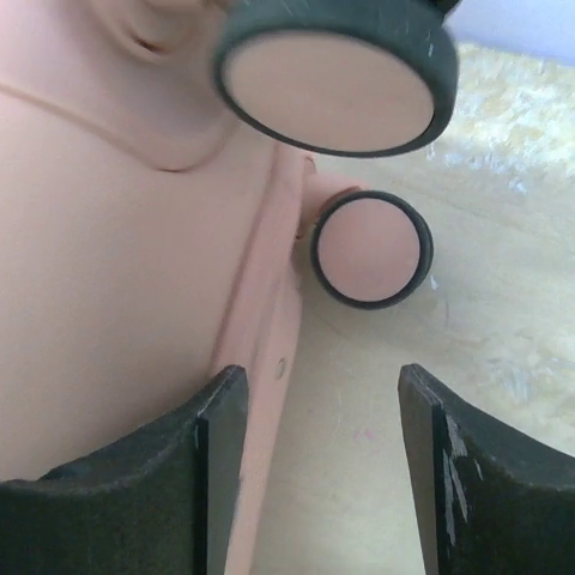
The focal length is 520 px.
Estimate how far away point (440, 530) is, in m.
0.094
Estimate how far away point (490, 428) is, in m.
0.096
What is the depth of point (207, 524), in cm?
9.6
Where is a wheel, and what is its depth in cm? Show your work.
Location: (356, 222)
Endpoints: (327, 207), (412, 292)
Size in pixels = √((412 - 327)² + (292 - 207)²) = 120 px
Physical size ≈ 6.5 cm
Depth = focal length · physical size / size in pixels = 520 · 6.5 / 120 = 28.2 cm
